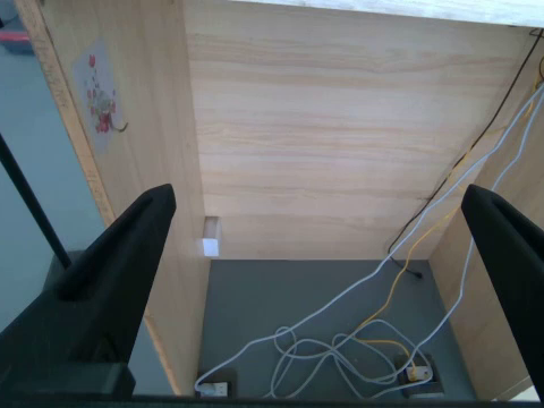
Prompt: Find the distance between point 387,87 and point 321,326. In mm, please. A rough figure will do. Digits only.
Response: 679

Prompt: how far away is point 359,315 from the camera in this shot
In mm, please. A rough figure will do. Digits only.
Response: 1132

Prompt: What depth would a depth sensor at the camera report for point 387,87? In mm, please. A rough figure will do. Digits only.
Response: 832

